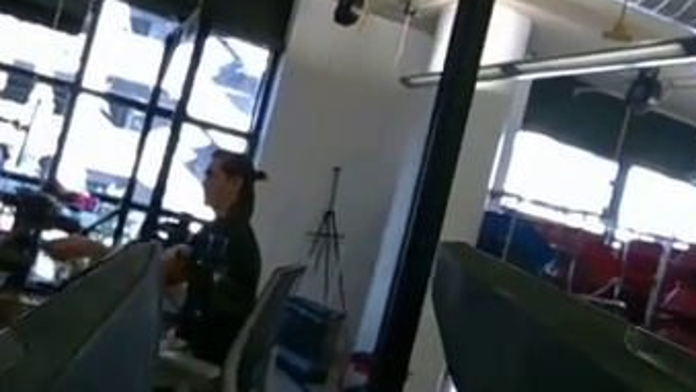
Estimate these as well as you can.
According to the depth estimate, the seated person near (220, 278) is 7.0 feet from the camera.
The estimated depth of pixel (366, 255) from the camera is 18.0 feet.
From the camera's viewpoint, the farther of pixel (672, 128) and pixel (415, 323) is pixel (672, 128).
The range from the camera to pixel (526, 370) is 0.3 feet.
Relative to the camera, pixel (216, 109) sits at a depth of 16.6 feet.
